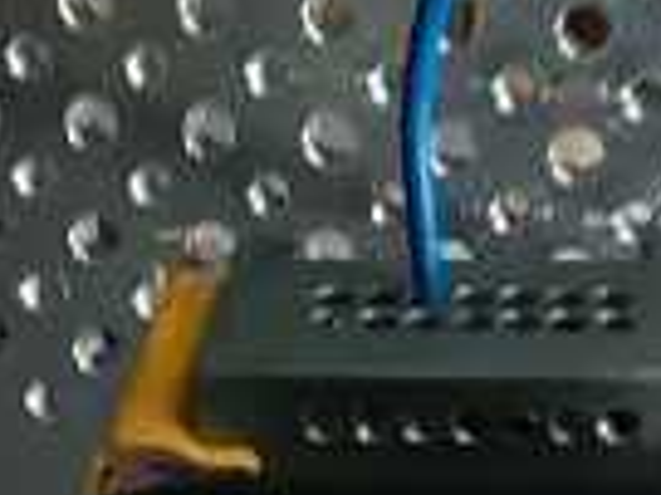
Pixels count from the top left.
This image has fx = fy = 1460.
Query: is the camera less than 16 centimetres away from pixel [648, 272]
A. No
B. Yes
Result: B
Query: How far from the camera would you say the connector near [457, 345] is?
A. 6.2 centimetres
B. 22.3 centimetres
C. 11.7 centimetres
Result: C
Query: Taking 43 centimetres as the threshold, is pixel [482, 85] beyond it from the camera?
A. No
B. Yes
Result: A
Query: does the camera sit more than 13 centimetres from pixel [634, 124]
A. Yes
B. No
Result: A
